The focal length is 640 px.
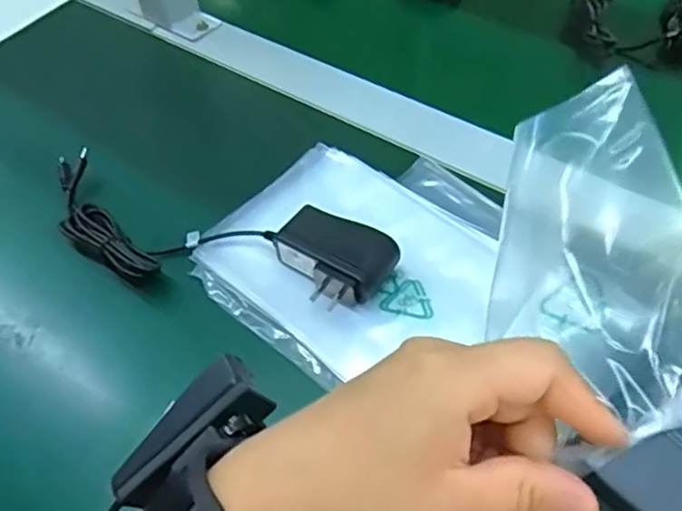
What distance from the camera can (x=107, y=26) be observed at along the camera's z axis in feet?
2.265

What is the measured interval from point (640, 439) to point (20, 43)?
2.112 ft

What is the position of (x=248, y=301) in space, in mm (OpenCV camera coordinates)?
(-59, 30, 415)

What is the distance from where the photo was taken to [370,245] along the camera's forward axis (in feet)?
1.309

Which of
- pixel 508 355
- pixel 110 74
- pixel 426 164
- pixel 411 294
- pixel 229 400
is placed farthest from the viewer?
pixel 110 74

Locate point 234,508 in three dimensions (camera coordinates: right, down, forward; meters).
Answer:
(-0.035, 0.084, 0.212)

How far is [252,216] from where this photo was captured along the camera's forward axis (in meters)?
0.450

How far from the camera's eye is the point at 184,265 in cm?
43.4

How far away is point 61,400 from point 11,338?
5.7cm

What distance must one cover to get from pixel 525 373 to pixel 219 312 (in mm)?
248

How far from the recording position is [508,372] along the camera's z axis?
0.201 metres

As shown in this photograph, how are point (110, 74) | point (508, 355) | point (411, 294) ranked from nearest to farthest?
point (508, 355) → point (411, 294) → point (110, 74)

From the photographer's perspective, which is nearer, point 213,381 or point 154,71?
point 213,381

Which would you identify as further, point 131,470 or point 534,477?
point 131,470

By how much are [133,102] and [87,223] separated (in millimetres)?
370

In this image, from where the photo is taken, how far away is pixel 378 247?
40.0cm

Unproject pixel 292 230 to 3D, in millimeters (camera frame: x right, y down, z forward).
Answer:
(-31, -16, 415)

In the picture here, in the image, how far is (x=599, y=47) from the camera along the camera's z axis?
55.8 centimetres

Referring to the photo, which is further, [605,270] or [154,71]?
[154,71]

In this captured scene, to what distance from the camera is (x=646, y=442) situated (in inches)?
8.40

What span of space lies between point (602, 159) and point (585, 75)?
0.375m

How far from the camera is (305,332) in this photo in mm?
392

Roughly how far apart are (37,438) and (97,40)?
18.11 inches
